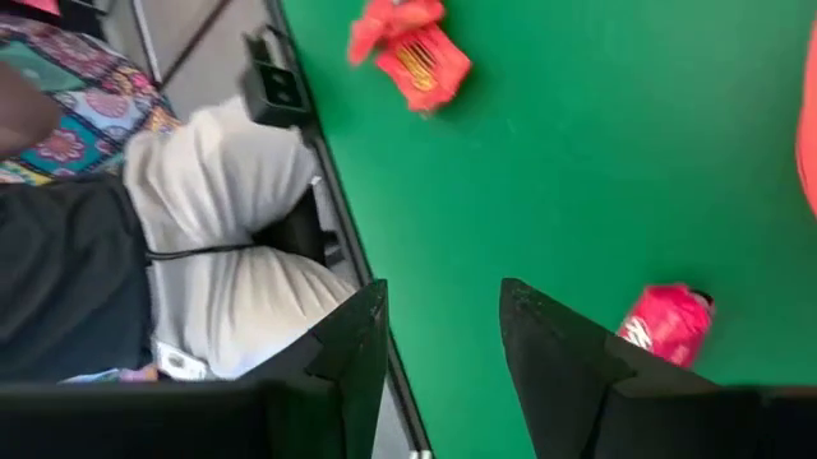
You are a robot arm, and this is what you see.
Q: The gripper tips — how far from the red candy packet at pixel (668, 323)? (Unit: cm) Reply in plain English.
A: 15.4 cm in a straight line.
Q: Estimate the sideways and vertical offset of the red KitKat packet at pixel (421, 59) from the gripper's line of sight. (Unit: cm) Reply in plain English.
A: Roughly 0.0 cm to the left and 6.5 cm up.
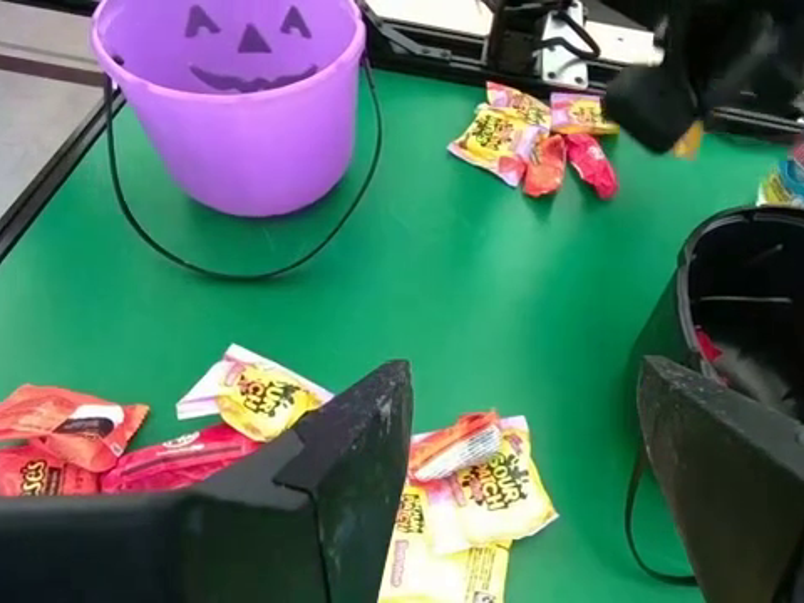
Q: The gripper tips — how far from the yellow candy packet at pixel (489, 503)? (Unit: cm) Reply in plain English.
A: 24.6 cm in a straight line.
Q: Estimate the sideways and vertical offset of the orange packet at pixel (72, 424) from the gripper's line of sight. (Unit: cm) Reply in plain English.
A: Roughly 23.6 cm to the left and 11.8 cm down.
